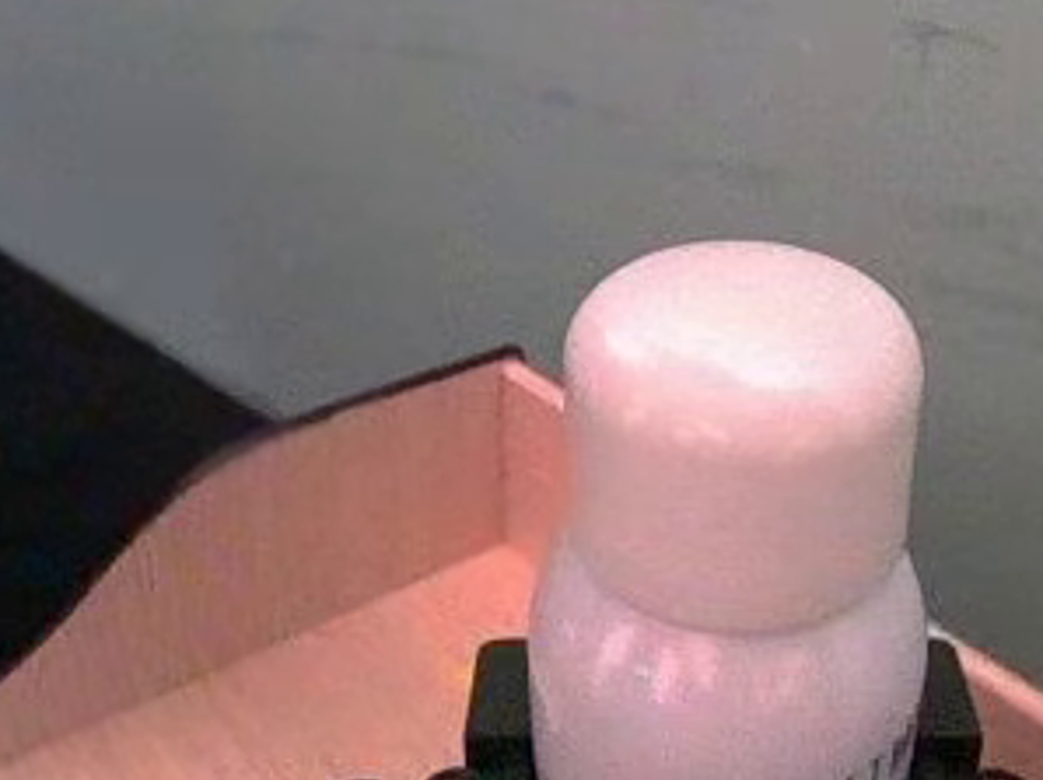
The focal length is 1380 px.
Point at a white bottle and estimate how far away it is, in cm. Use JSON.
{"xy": [726, 624], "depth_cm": 12.1}
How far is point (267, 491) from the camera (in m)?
0.308
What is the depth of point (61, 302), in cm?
67.4
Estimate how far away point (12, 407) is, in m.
0.581
